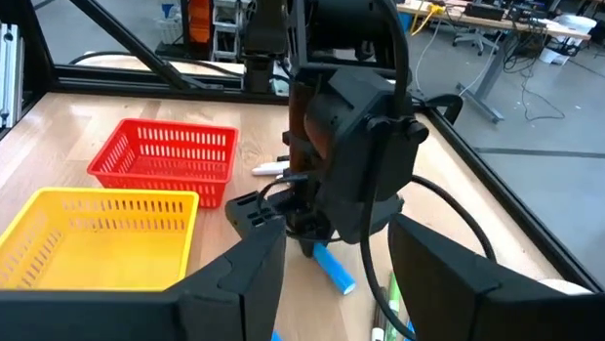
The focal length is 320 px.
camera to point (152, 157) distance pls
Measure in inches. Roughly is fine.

About 17 inches

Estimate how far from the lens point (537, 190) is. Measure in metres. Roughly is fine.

About 2.02 metres

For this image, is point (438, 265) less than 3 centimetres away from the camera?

No

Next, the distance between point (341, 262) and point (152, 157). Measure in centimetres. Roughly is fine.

About 29 centimetres

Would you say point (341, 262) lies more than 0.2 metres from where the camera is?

Yes

